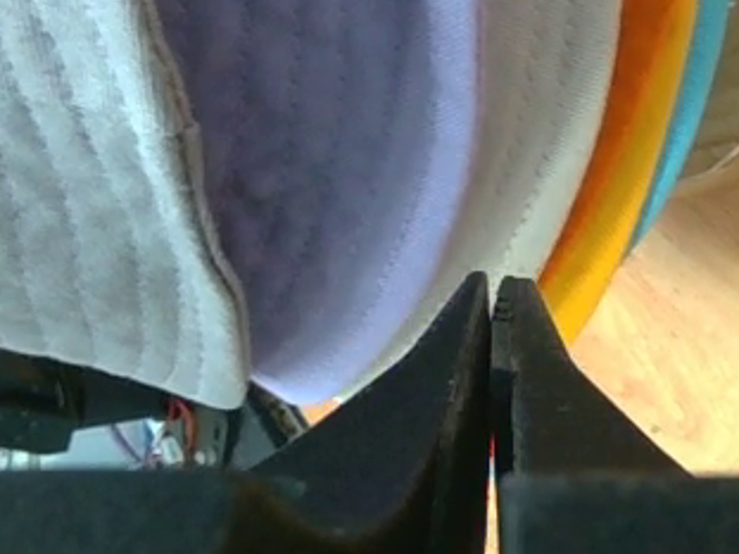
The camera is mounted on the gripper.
The spot at (526,305) and the spot at (680,350): which one is nearer to the camera? Tell me briefly. Answer: Closer: the spot at (526,305)
The spot at (687,331) and the spot at (27,257): which one is nearer to the camera? Tell me briefly. Answer: Closer: the spot at (27,257)
The spot at (716,143) and the spot at (528,405): which one is nearer to the camera? Tell me briefly. Answer: Closer: the spot at (528,405)
How far away from the viewer does the spot at (162,355) sit? Measure in mm. Tell me briefly. Answer: Close to 173 millimeters.
Find the real distance, not the image one, between the spot at (162,355) and the spot at (526,305). Measure in mm. Tell me briefly. Answer: Around 69 millimeters, point to point.
